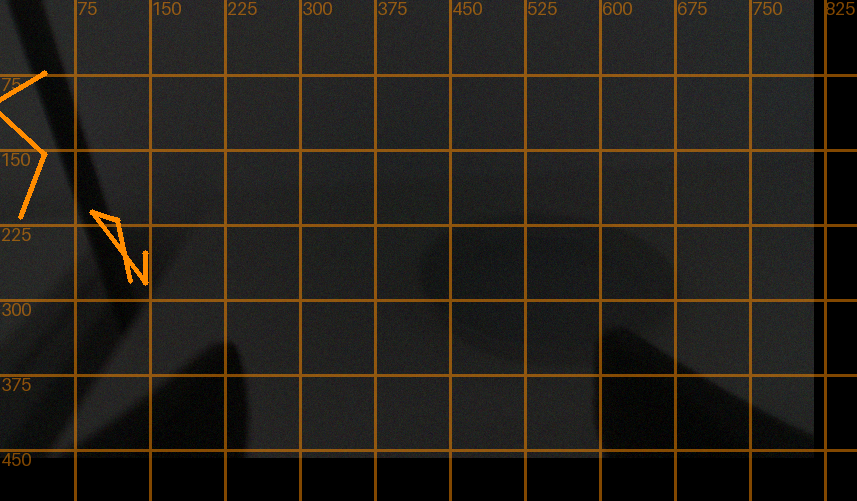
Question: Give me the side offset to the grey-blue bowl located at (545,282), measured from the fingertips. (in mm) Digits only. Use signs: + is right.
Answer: 105

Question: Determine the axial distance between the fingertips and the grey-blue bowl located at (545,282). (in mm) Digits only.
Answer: 300

